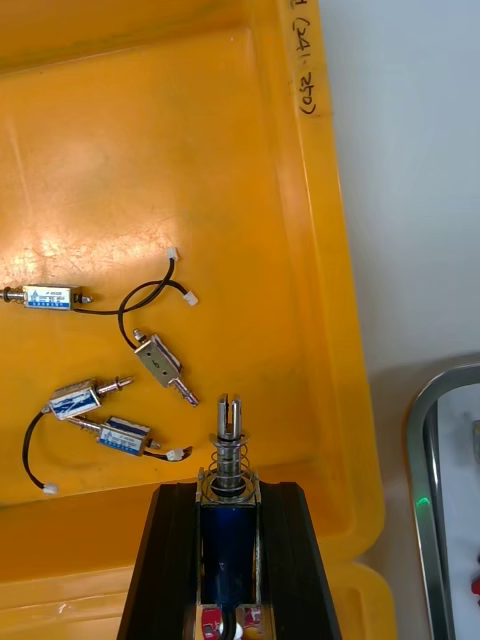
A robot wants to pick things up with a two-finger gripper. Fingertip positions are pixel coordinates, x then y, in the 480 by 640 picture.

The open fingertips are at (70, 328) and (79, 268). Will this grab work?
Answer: Yes

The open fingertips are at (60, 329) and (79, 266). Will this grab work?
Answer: Yes

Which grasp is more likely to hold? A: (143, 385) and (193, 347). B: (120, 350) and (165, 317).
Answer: A

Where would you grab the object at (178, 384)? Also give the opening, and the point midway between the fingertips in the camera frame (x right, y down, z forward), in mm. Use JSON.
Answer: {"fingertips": [[146, 383], [191, 350]], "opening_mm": 36, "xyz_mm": [-39, 36, 248]}

